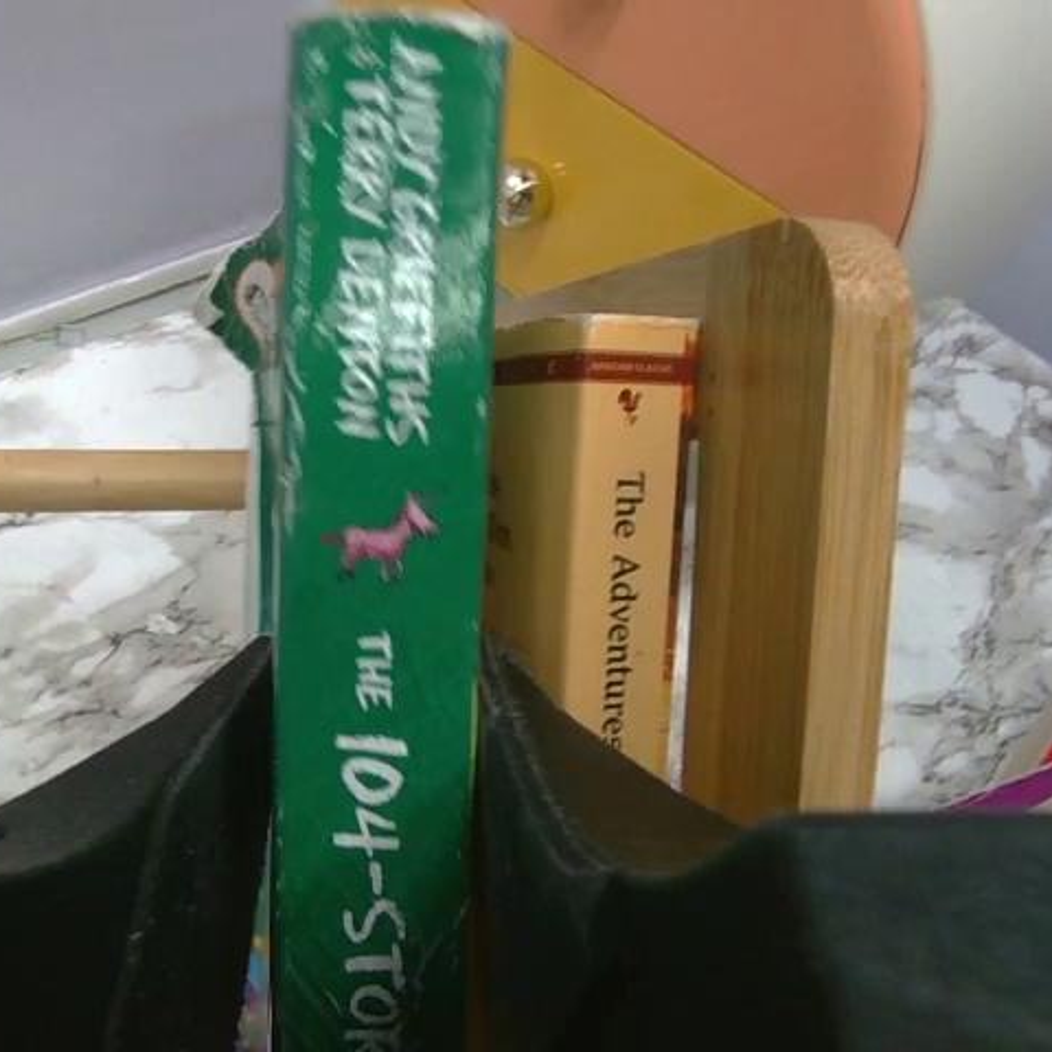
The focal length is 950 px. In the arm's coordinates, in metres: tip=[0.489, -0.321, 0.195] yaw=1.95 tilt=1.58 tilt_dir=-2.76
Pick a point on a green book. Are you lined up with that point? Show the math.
Green book: pixel (397, 71)
Spot straight below the gripper: (369, 656)
Gap right in the picture ≈ -0.010 m (measured in the arm's xy plane; from this camera angle, the point appears right of the landing spot)
Gap up in the picture ≈ 0.016 m
Picture right, in the arm's axes = (cos(yaw), sin(yaw)) = (cos(1.95), sin(1.95)) = (-0.370, 0.929)
Picture up, in the arm's axes = (-sin(yaw), cos(yaw)) = (-0.929, -0.370)
Move = gap right × picture right + gap up × picture up = -0.010 × (-0.370, 0.929) + 0.016 × (-0.929, -0.370) = (-0.011, -0.015) m
Target = tip + move = (0.489, -0.321) + (-0.011, -0.015) = (0.478, -0.336) m
Length of the move = √((-0.011)² + (-0.015)²) = 0.019 m
Lined up (within 0.02 m)? 0.019 < 0.02, so yes
